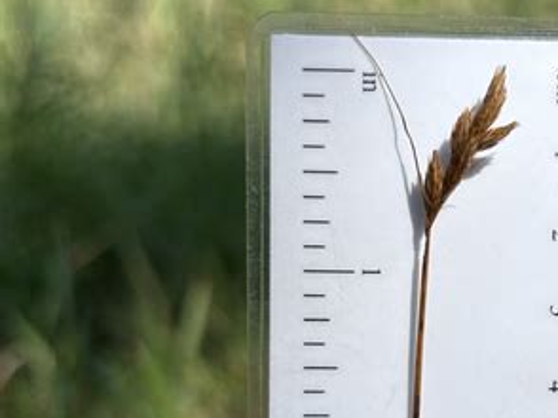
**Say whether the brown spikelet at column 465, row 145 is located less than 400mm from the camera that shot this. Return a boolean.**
true

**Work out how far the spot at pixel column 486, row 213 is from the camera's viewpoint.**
229mm

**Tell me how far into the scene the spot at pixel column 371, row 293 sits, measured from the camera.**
229mm

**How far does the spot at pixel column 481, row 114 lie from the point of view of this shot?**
220mm

